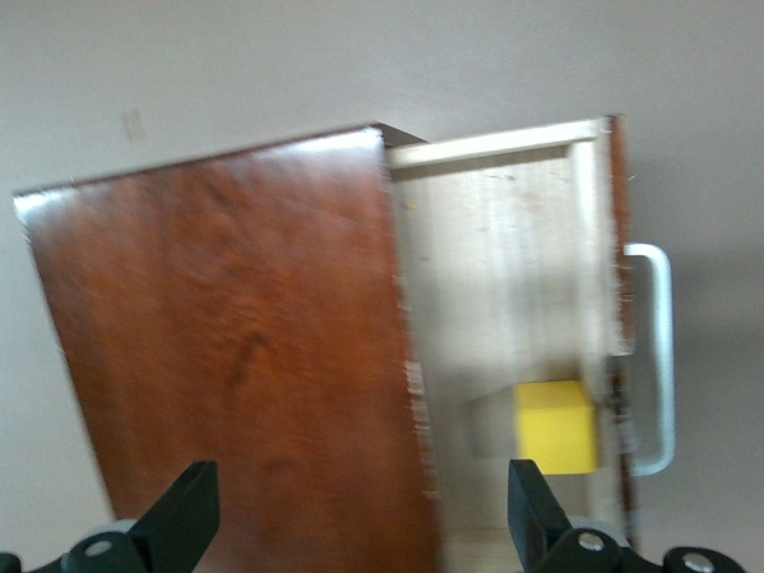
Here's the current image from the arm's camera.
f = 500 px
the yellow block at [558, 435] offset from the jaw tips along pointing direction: 16.4 cm
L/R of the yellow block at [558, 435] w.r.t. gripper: right
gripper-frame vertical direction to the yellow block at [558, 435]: down
